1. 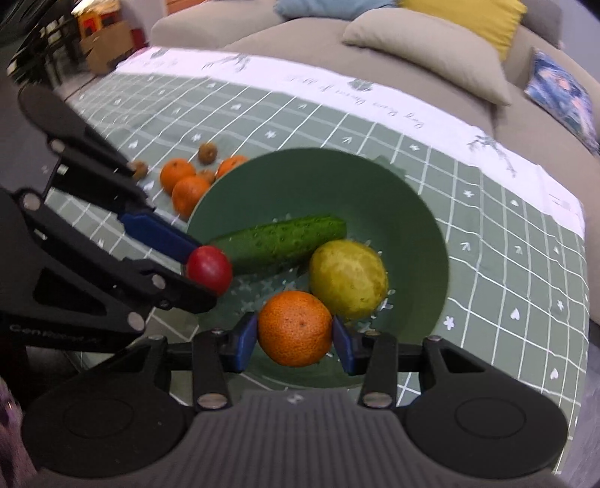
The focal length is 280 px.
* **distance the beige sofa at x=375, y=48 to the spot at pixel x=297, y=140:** 45.4cm.
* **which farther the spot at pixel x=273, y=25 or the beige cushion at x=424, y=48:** The spot at pixel x=273, y=25.
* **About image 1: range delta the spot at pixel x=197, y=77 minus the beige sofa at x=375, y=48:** -8.0cm.
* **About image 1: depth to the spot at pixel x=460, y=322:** 24.8cm.
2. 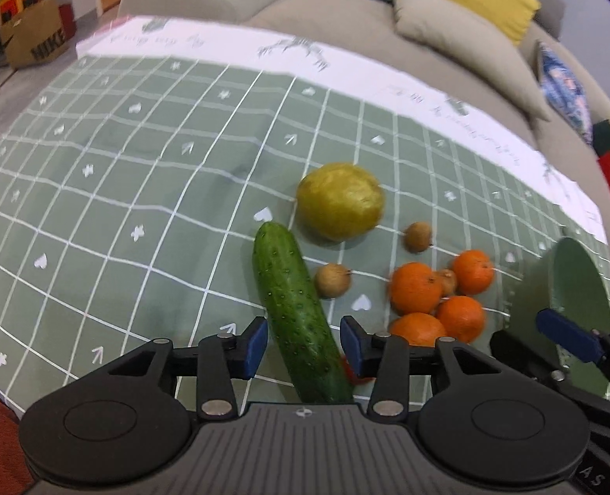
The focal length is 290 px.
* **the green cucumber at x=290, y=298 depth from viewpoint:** 18.4cm.
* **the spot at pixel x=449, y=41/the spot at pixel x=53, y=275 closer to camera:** The spot at pixel x=53, y=275.
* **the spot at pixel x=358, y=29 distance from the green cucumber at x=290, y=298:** 59.4cm.
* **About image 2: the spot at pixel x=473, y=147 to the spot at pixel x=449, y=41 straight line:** 32.5cm.
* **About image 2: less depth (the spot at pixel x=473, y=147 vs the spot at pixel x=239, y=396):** The spot at pixel x=239, y=396.
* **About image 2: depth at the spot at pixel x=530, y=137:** 51.0cm.
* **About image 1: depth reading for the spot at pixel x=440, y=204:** 32.5cm.
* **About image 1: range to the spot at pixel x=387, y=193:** 24.2cm.
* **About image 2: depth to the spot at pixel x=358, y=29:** 48.4cm.
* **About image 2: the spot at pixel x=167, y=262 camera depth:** 20.6cm.
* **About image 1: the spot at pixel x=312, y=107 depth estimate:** 41.8cm.
